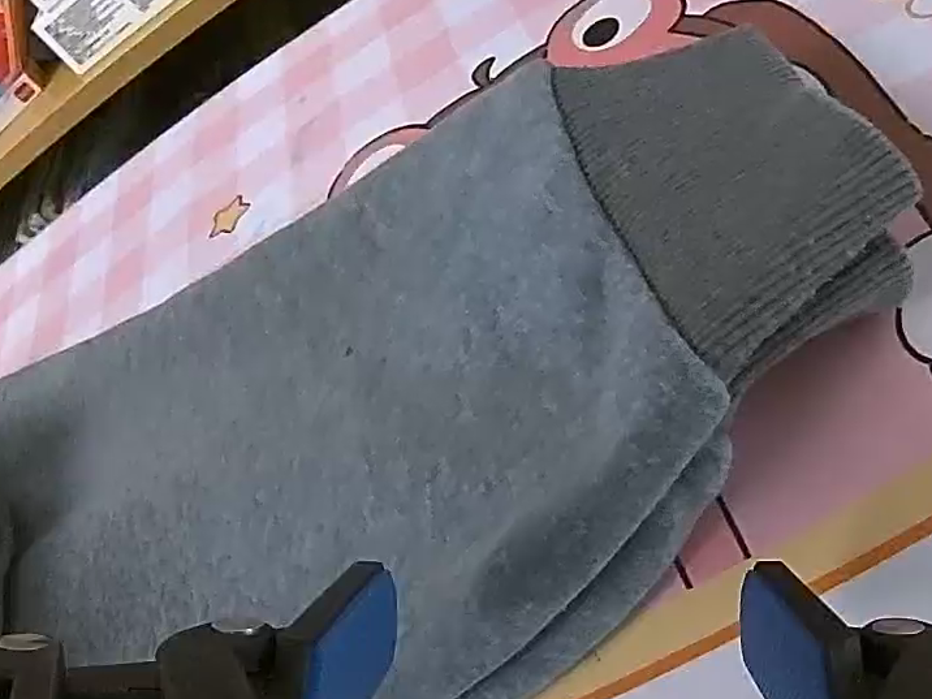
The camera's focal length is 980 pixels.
**Question:** Is the ribbed grey sleeve cuff seen at 736,180 too wide for the robot's fingers, which open to 8.2 cm? (yes/no)
**Answer:** No.

**Question:** Going by the photo, to move the ribbed grey sleeve cuff seen at 736,180 to where the grey garment seen at 475,374 is, would you go right or left?
**Answer:** Left.

**Question:** in the picture, is the ribbed grey sleeve cuff seen at 736,180 down or up relative to the grey garment seen at 475,374?
**Answer:** Up.

